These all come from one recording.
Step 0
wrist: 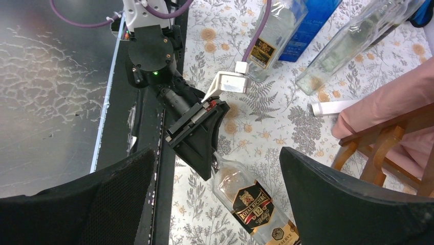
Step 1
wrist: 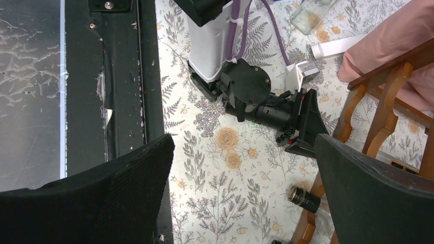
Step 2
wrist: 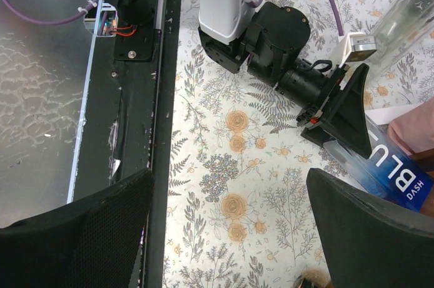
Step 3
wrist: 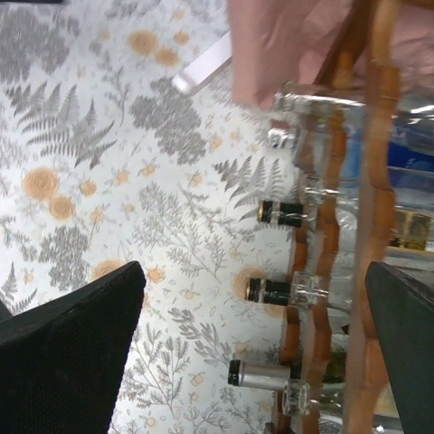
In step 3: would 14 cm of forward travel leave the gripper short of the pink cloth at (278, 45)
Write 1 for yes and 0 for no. 1
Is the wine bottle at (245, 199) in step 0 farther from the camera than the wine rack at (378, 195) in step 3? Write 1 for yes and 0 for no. 1
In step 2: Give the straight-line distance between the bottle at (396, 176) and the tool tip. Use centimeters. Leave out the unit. 31.6
